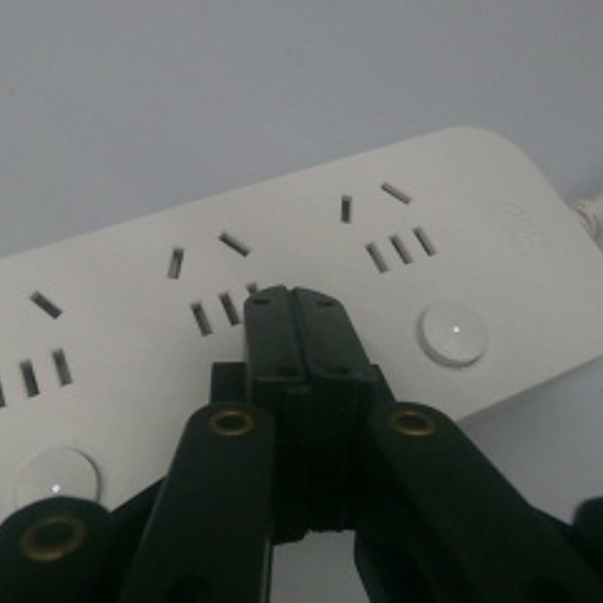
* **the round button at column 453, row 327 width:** 1.4 cm.
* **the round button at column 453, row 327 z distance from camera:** 11.4 cm.
